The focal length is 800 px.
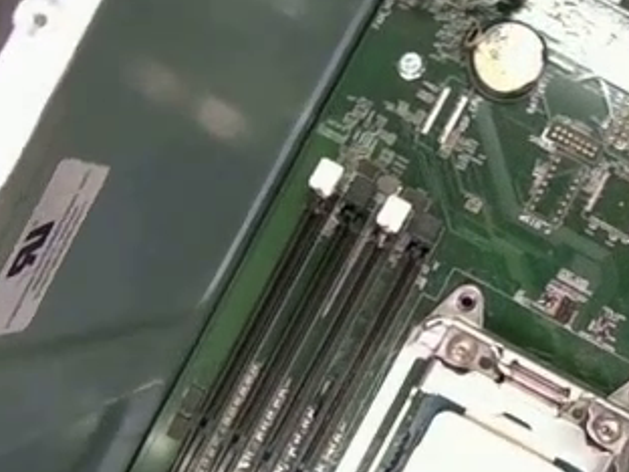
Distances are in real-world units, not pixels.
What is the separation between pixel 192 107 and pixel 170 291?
0.061m

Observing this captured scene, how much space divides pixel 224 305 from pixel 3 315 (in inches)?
4.36

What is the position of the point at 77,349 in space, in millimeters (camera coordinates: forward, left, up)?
(163, 45, -22)

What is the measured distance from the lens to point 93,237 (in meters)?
0.143

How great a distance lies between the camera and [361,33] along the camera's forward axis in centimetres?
23.3

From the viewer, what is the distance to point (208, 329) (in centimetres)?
23.8

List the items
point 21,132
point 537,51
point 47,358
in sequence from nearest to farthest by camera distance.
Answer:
1. point 21,132
2. point 47,358
3. point 537,51

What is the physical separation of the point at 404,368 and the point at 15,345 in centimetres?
11.6

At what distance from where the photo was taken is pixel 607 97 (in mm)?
220

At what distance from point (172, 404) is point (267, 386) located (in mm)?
29

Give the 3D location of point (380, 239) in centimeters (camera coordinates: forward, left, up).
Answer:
(21.9, -1.8, -0.1)

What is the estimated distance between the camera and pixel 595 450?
0.211 meters

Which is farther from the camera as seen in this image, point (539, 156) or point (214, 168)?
point (539, 156)

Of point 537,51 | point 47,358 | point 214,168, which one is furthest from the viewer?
point 537,51

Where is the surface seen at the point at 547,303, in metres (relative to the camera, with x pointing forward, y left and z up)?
(0.222, -0.066, -0.019)

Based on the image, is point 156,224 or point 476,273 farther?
point 476,273

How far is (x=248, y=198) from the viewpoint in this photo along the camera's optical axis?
0.221 m

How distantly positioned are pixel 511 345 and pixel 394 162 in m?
0.062

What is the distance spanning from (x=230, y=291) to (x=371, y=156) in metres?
0.056

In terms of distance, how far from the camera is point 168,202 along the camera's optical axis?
0.167 metres

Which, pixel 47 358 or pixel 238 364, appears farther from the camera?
pixel 238 364

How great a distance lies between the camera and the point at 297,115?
0.223 metres

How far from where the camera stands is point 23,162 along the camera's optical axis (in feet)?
0.292
